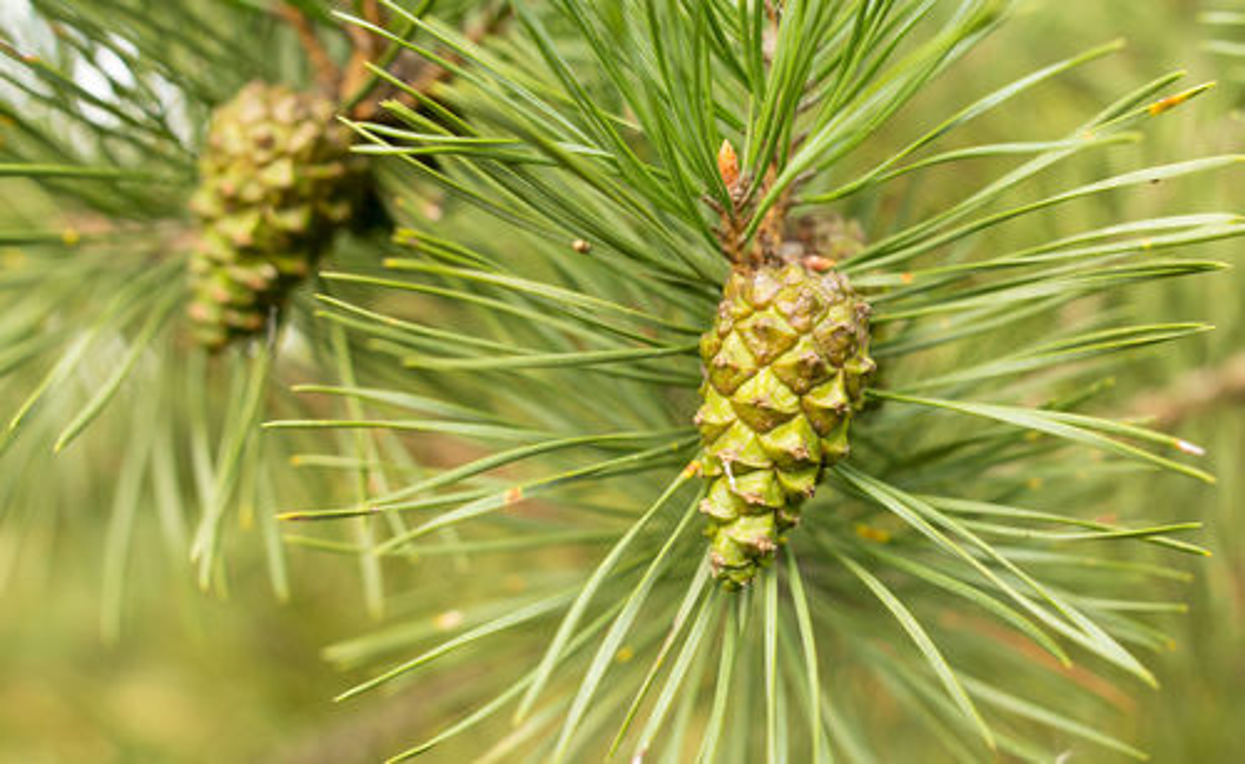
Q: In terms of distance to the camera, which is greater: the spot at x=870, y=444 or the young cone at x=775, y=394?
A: The spot at x=870, y=444, I'd say.
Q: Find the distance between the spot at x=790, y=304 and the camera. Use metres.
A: About 0.172 m.
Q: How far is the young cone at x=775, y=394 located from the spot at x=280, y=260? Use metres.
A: Estimated: 0.090 m.
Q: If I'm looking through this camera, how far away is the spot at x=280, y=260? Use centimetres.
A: Maybe 21.9 cm.
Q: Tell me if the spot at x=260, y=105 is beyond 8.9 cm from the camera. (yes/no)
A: yes
